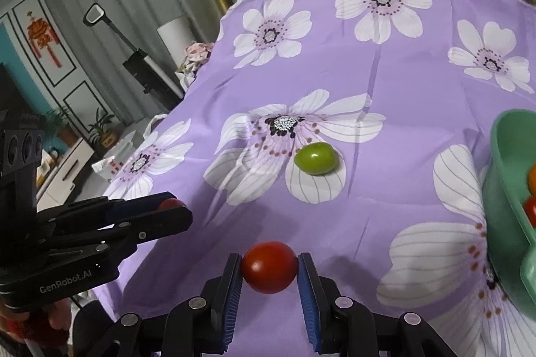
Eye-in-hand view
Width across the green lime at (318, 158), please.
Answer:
Side to side, the width of the green lime at (318, 158) is about 42 millimetres.
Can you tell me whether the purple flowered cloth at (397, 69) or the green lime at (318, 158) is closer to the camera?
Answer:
Of the two, the purple flowered cloth at (397, 69) and the green lime at (318, 158), the one nearest the camera is the green lime.
